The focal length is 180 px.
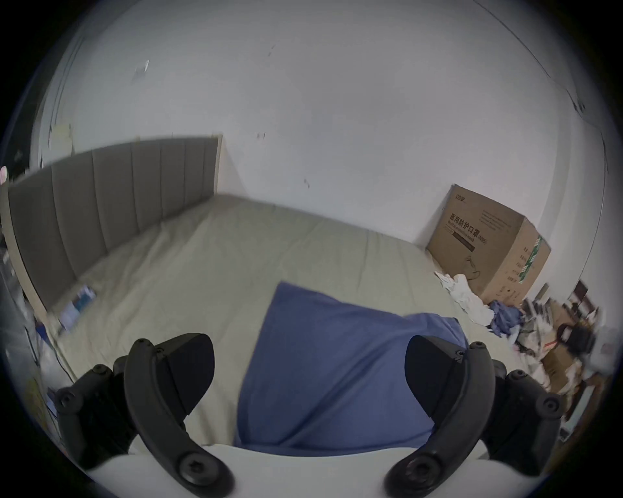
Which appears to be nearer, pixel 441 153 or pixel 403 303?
pixel 403 303

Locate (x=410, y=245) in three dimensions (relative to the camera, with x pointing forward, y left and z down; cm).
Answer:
(111.1, -65.8, -3.1)

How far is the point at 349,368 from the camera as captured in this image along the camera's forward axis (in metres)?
0.33

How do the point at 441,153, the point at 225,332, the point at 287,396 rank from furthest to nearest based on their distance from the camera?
1. the point at 441,153
2. the point at 225,332
3. the point at 287,396

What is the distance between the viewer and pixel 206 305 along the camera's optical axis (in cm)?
37.8

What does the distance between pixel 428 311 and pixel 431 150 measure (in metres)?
0.94

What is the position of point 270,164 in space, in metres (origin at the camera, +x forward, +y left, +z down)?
(1.016, 0.247, -0.511)

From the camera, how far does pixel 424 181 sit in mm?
973

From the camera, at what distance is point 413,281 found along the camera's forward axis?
2.312 feet

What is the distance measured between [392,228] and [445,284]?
20.74 inches

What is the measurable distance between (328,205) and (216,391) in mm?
1058

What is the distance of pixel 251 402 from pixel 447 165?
1423 millimetres

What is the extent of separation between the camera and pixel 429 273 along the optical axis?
808 millimetres

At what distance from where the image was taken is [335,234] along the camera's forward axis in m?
0.92

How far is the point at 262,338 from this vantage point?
13.88 inches

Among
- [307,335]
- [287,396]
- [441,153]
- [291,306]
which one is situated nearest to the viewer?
[287,396]

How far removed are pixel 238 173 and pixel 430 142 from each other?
47.56 inches

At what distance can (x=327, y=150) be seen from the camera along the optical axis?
95.4cm

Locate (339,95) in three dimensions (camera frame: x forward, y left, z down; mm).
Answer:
(783, -157, -857)

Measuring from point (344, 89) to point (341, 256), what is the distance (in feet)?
3.03

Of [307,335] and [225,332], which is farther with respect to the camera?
[307,335]

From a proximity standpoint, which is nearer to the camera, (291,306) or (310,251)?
(291,306)

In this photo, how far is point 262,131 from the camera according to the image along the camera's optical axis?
0.92 meters
